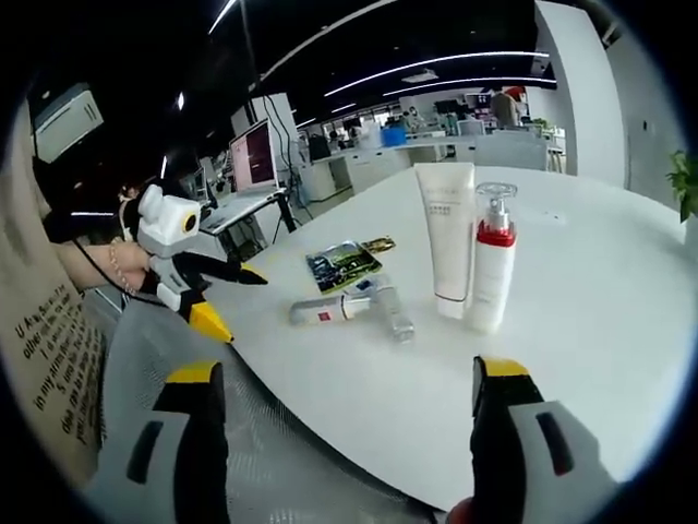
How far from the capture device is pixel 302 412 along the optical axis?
20.3 cm

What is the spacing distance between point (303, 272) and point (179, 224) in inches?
11.26

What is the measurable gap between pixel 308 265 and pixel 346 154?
2.895 meters

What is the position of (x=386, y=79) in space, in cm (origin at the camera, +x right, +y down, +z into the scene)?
(92.8, -430.2, 412.4)

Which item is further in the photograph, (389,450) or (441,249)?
(441,249)

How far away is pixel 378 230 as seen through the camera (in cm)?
54.5

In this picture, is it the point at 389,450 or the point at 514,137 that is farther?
the point at 514,137

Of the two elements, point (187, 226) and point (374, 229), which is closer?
point (187, 226)

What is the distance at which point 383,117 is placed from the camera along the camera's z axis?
470.3cm

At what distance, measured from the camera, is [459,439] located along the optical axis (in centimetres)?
13.7

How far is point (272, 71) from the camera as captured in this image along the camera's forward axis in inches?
108.56

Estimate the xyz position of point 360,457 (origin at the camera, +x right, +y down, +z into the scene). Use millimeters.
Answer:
(12, 175, 148)

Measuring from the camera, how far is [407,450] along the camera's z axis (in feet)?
0.473

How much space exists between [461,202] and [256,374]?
31.6 centimetres

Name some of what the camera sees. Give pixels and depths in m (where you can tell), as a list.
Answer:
- red collar [496,236]: 0.169 m
- tall white tube [447,235]: 0.212 m
- clear bottle [390,309]

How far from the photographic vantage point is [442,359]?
0.218m

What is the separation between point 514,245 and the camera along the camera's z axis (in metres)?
0.165

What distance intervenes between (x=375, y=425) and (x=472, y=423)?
3.62 inches
